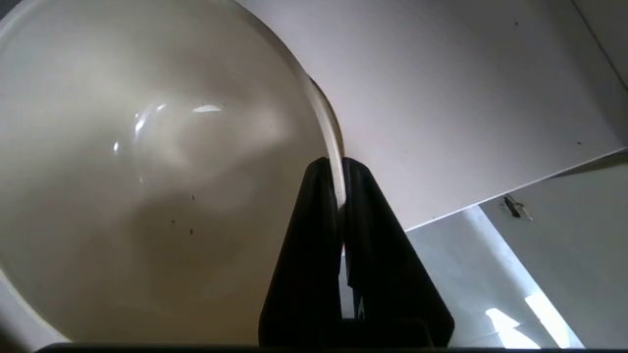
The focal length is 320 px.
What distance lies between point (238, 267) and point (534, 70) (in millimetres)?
204

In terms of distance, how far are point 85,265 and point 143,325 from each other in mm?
45

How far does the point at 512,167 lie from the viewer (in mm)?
184

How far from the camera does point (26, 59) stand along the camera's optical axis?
14.8 cm

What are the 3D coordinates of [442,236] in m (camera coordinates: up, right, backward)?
(-0.107, 0.228, -0.578)

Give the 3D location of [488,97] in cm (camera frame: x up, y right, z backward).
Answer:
(4.7, 10.4, -19.4)

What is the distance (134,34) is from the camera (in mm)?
158

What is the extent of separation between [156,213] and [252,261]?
0.064m

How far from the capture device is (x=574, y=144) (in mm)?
179

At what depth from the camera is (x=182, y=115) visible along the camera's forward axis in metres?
0.189

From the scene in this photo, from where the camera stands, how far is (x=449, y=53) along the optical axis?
205 mm

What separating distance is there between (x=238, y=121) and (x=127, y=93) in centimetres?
6.2

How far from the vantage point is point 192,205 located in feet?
0.626

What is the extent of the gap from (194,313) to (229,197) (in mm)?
64

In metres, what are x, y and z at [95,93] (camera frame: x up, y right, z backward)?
(0.044, -0.115, -0.171)

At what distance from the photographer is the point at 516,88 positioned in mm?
190

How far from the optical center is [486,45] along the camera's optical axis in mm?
199

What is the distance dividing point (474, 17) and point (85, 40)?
0.719 feet
